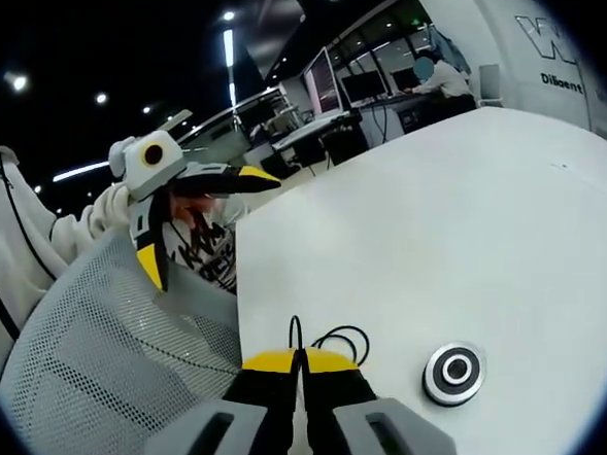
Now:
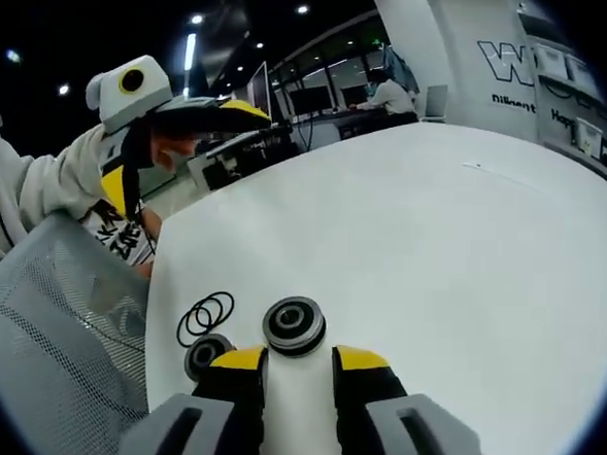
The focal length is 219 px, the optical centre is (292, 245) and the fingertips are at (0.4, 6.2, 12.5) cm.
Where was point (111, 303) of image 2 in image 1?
[189, 323]
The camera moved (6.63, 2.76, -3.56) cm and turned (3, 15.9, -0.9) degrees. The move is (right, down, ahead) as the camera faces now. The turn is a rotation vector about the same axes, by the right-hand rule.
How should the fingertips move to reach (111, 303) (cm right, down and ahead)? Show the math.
In image 1: (189, 323)
Lens distortion: too large to triangulate
Estimated depth ≈ 20.1 cm
Right of the camera ≈ -23.2 cm
Down from the camera ≈ 7.4 cm
Offset = (right, down, depth) - fingertips = (-23.2, 7.4, 20.1) - (0.4, 6.2, 12.5) = (-23.6, 1.2, 7.6) cm
Would closing now pinch that exact spot? no
